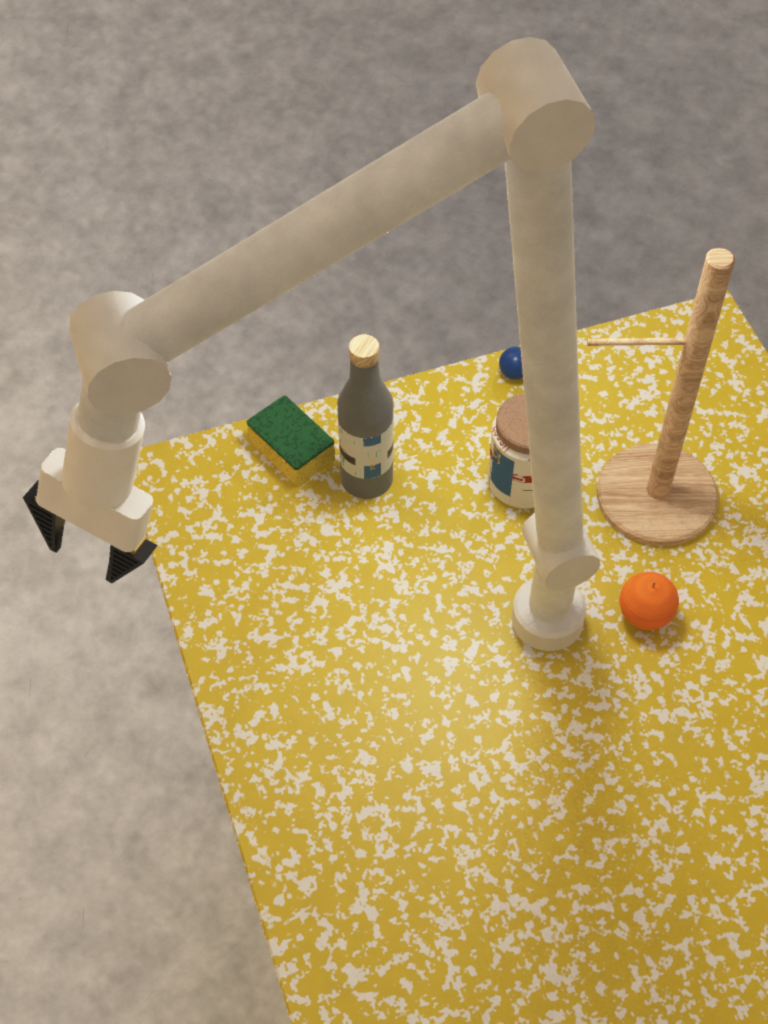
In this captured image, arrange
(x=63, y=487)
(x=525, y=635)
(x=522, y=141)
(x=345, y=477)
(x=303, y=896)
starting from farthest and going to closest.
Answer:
(x=345, y=477) → (x=525, y=635) → (x=303, y=896) → (x=63, y=487) → (x=522, y=141)

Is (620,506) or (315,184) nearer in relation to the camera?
(620,506)

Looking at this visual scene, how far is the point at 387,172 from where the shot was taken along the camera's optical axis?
95.0 cm

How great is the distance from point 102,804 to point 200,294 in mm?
1379

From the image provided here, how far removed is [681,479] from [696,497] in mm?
28

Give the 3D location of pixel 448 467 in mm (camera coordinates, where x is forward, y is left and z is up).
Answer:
(1677, -74, 51)

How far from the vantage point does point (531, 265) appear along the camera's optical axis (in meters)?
1.054

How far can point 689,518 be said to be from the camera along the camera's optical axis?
1.620 metres

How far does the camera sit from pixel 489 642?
1550 mm

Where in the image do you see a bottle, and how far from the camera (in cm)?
[365, 424], 153.8 cm

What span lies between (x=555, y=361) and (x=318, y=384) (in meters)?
1.516

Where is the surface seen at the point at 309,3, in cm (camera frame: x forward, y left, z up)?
(323.8, 16.5, 112.8)

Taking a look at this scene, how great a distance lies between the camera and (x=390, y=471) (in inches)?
64.46

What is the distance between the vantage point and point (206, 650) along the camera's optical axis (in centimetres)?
154.5

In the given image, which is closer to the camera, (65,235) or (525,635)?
(525,635)

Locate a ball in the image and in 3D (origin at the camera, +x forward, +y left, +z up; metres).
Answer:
(511,363), at (1.718, -0.150, 0.175)

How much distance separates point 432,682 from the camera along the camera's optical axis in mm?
1524

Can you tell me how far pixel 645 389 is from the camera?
1739 millimetres

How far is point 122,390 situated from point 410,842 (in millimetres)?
624
